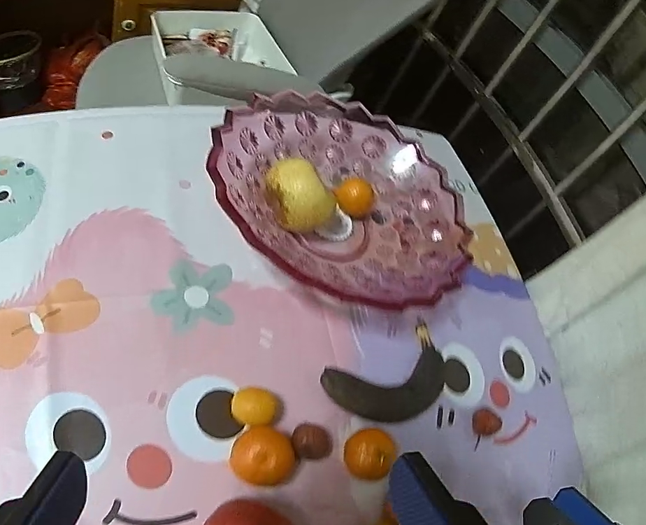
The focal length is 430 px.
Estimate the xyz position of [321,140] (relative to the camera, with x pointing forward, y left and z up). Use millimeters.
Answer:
(489, -2, 142)

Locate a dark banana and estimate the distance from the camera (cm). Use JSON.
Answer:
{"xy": [393, 395], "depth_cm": 35.2}

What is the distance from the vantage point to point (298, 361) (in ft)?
1.190

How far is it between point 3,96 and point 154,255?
1.295 meters

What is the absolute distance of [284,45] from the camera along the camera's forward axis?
0.812 meters

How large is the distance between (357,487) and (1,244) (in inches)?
15.08

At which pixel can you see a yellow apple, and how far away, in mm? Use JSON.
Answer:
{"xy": [300, 194], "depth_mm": 388}

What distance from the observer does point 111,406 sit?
28.1 cm

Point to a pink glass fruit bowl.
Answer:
[374,259]

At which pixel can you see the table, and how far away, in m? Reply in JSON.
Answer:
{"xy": [12, 232], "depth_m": 0.320}

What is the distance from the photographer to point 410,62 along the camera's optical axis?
902 mm

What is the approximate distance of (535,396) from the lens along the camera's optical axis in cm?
46.1

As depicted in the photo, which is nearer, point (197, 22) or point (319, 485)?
point (319, 485)

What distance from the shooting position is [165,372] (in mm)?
312

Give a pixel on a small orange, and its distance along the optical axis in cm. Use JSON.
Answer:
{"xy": [355, 197], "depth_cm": 45.2}

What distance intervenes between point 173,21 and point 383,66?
0.499 metres

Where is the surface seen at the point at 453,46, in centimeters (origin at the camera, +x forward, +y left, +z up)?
(78.7, -28.6, 45.1)

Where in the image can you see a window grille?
(606, 78)

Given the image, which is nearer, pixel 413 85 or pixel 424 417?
pixel 424 417

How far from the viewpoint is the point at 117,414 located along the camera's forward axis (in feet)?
0.917

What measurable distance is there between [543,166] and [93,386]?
2.345ft

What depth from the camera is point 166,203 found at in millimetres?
400

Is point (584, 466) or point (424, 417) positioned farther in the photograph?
point (584, 466)
